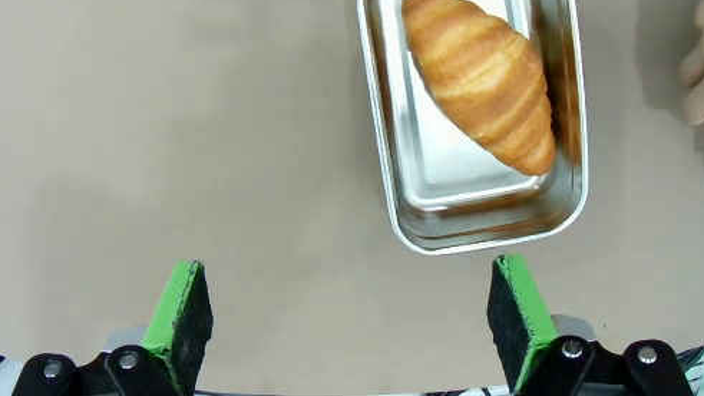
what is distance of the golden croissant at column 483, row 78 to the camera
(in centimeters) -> 29.3 centimeters from the camera.
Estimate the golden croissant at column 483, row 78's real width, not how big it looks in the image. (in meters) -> Maybe 0.069 meters.
